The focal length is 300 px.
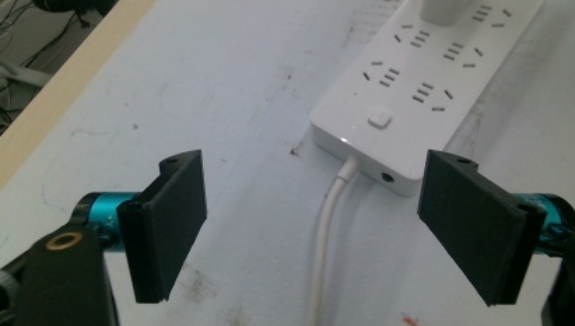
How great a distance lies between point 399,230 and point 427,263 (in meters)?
0.025

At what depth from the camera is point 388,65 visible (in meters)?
0.220

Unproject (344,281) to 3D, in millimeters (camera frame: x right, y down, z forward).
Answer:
(36, 75, 191)

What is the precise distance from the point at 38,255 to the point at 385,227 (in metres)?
0.183

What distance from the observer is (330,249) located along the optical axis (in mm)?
201

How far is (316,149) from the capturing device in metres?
0.235

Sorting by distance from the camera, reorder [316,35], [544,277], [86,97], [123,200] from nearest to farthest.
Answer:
[123,200]
[544,277]
[316,35]
[86,97]

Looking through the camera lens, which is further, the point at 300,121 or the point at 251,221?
the point at 300,121

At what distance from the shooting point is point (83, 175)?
0.268 metres

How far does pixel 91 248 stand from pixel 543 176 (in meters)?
0.246

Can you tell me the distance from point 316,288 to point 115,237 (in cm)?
14.1

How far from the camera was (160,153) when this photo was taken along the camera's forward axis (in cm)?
26.2

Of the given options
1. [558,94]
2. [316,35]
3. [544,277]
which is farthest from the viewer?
[316,35]

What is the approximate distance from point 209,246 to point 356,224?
0.105m

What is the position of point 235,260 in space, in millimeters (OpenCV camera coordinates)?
(-36, 68, 210)

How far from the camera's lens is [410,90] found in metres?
0.208

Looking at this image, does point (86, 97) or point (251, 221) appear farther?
point (86, 97)

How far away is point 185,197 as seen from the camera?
9.0 cm

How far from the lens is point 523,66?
232 millimetres

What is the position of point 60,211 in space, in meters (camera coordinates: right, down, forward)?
(-0.193, 0.042, 0.255)

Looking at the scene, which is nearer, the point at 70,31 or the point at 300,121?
the point at 300,121

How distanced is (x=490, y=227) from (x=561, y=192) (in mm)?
167

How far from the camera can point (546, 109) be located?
8.43 inches
